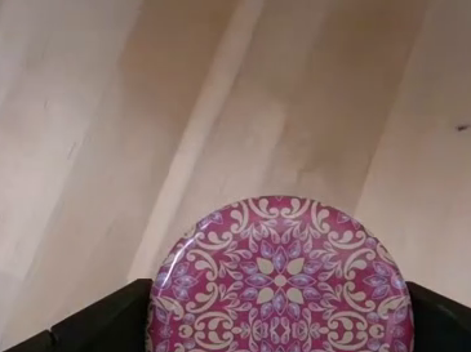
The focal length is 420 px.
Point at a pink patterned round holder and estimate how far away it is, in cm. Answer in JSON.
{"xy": [279, 329], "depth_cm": 9.4}
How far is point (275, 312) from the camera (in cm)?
9.4
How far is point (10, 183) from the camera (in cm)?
21.1
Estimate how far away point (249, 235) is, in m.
0.095
